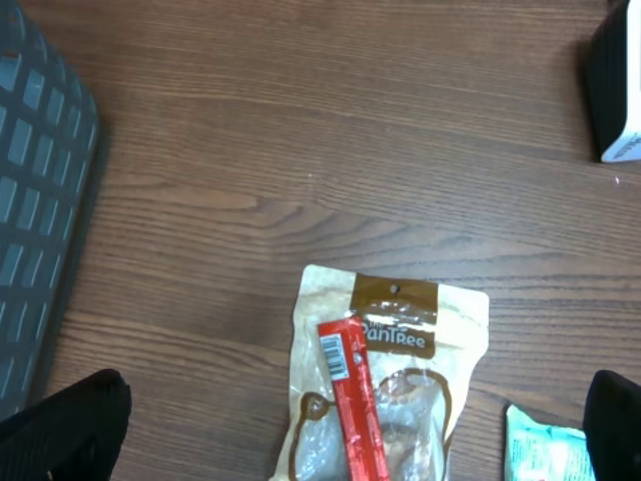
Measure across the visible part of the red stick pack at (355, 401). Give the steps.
Actual span: about 2.7 cm
Edge pixels: (338, 405), (375, 397)
Span in pixels = sqrt((375 - 338)^2 + (405 - 397)^2) = 38 px
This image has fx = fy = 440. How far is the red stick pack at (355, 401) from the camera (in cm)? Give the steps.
Distance = focal length * actual span / span in pixels = 440 * 2.7 / 38 = 31.3 cm
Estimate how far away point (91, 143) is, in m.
0.334
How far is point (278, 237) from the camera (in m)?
0.371
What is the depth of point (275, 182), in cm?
37.9
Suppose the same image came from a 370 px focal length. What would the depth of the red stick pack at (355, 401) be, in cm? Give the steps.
Distance = focal length * actual span / span in pixels = 370 * 2.7 / 38 = 26.3 cm
